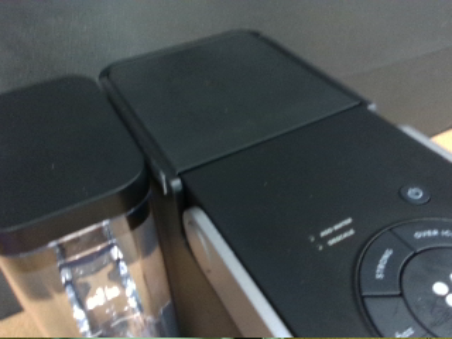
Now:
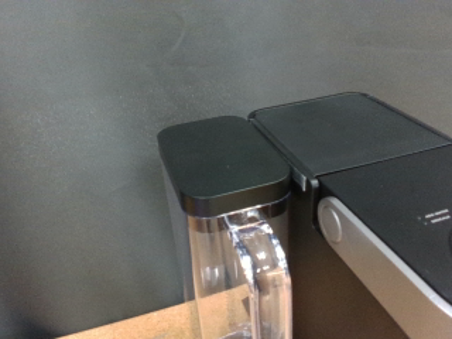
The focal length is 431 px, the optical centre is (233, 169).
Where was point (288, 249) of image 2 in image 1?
[165, 254]
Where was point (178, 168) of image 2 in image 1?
out of view
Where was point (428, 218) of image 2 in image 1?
[324, 237]
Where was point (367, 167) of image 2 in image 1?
[250, 151]
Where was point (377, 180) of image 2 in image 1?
[261, 173]
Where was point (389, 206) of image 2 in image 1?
[273, 220]
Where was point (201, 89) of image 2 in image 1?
[47, 32]
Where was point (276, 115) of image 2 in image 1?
[138, 71]
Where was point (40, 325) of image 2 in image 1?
out of view
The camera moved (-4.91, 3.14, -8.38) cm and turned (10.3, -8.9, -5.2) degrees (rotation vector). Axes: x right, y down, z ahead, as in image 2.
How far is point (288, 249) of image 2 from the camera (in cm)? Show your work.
Same point in image 1: (165, 254)
Lens distortion: small
With the camera's turn undone = (165, 254) rotated by (-10.3, 8.9, 5.2) degrees = (220, 333)
Parallax in y = 333 - 249 = 84 px
Pixels from centre = 333 - 169 = 164 px
Depth = (focal length · move down - pixels from centre · move ahead) / parallax = (431 · 3.14 - 164 · (-8.38)) / 84 = (1353.34 - (-1374.32)) / 84 = 2727.66 / 84 = 32.5 cm
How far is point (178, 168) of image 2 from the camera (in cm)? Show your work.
Same point in image 1: out of view, so can't triangulate
Estimated depth ≈ 29.7 cm
